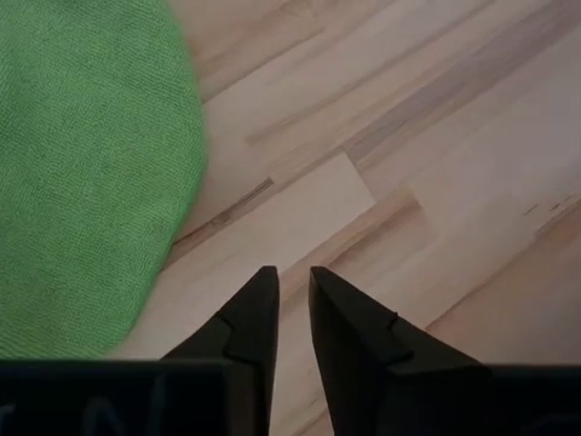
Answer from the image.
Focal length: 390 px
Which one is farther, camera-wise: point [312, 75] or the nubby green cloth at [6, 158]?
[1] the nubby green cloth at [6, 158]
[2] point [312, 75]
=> 2
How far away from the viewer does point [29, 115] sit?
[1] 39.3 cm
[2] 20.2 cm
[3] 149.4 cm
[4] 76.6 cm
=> 2
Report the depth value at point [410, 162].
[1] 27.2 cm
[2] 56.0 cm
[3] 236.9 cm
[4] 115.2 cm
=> 1
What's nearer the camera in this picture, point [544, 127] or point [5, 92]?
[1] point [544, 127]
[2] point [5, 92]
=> 2
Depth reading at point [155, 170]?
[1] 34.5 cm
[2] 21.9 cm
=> 2
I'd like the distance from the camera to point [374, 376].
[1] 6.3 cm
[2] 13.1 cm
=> 1
